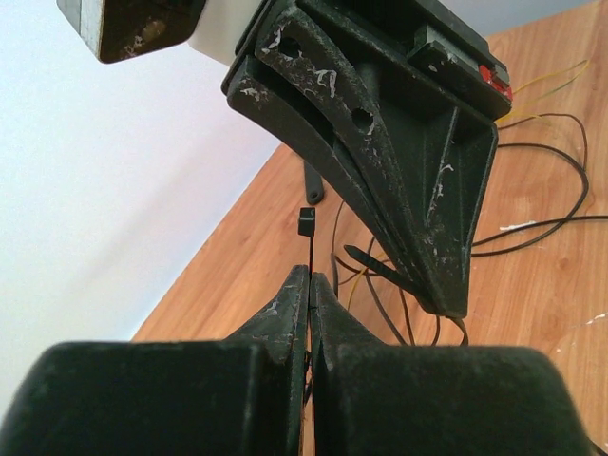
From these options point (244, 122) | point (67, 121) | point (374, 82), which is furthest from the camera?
point (244, 122)

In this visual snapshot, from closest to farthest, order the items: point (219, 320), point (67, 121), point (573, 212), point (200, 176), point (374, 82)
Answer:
point (374, 82) → point (573, 212) → point (219, 320) → point (67, 121) → point (200, 176)

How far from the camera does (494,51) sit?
1.620 feet

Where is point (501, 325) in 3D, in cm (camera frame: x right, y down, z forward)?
(12.5, 6.2, 24.1)

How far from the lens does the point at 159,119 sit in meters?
0.52

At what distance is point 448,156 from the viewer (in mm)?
152

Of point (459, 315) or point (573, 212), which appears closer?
point (459, 315)

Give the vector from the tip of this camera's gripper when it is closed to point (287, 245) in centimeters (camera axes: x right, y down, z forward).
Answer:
(-2.5, -0.2, 28.3)

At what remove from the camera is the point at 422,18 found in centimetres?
12.9

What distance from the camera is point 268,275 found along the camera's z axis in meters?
0.41

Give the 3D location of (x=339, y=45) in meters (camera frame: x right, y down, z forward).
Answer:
(0.010, -0.061, 0.121)

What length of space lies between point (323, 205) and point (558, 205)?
0.794ft

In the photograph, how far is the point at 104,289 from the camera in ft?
1.52

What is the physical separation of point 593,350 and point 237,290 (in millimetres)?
324

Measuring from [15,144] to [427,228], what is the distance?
0.46 metres

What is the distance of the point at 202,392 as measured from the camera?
0.03 meters

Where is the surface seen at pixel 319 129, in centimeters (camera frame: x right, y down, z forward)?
(0.4, -3.8, 13.9)

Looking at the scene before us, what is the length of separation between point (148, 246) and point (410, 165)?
44.9 cm

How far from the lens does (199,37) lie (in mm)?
152

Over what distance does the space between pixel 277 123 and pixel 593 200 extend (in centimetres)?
25.3

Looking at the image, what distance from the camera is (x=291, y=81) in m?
0.12

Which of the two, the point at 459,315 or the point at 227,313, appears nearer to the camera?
the point at 459,315

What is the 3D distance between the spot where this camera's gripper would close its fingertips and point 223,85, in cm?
8.5

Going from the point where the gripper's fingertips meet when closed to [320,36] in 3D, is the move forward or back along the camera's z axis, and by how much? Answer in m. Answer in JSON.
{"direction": "back", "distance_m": 0.039}

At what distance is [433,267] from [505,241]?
0.18m

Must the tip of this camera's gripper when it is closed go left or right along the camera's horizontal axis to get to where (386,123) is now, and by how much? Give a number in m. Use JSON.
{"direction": "right", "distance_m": 0.029}

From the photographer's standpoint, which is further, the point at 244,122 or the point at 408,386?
the point at 244,122
